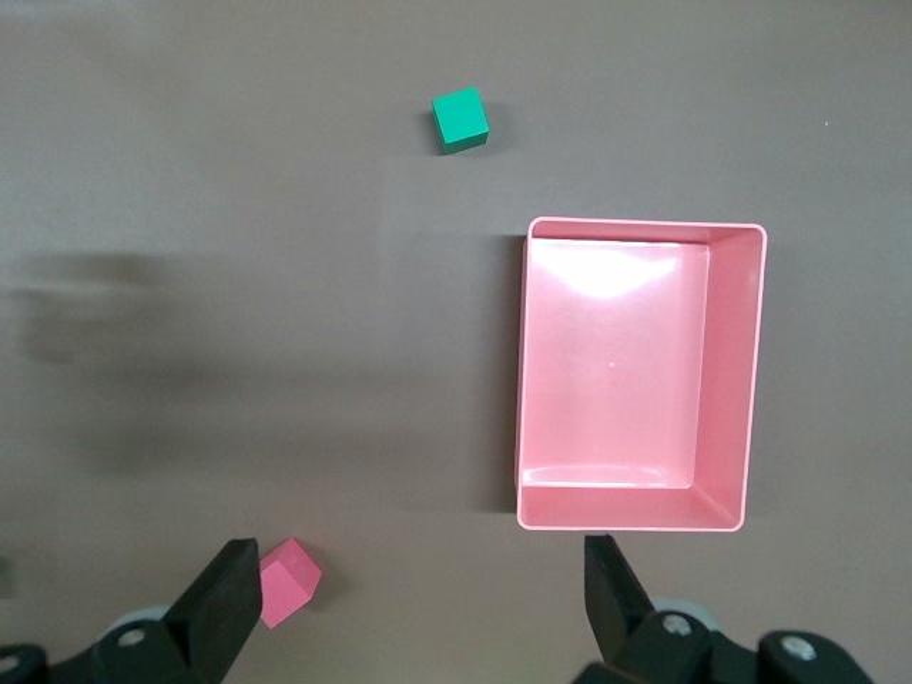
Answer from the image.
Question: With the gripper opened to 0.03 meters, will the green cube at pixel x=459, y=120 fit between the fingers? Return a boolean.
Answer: false

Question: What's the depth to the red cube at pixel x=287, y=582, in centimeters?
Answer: 60.8 centimeters

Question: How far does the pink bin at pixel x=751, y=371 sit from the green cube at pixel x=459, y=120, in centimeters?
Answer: 41.1 centimeters

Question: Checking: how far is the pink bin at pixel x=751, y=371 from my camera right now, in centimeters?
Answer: 58.3 centimeters

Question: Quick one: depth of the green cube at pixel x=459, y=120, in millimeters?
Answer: 589 millimeters

